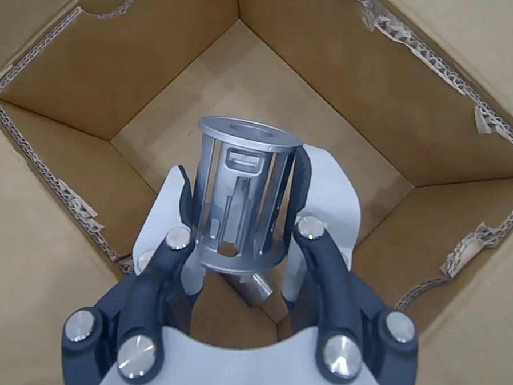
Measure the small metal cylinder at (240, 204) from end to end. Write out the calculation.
Physical size ≈ 6.1 cm
Endpoints: (231, 273), (251, 121)
Apparent size = sqrt((251 - 231)^2 + (273 - 121)^2) = 153 px
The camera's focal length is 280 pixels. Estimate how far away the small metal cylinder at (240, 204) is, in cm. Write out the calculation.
Distance = focal length * physical size / apparent size = 280 * 6.1 / 153 = 11.2 cm
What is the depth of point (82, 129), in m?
0.280
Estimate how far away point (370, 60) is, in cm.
21.2
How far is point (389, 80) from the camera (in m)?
0.212
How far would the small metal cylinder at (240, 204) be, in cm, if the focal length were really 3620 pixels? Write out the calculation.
Distance = focal length * physical size / apparent size = 3620 * 6.1 / 153 = 144.3 cm
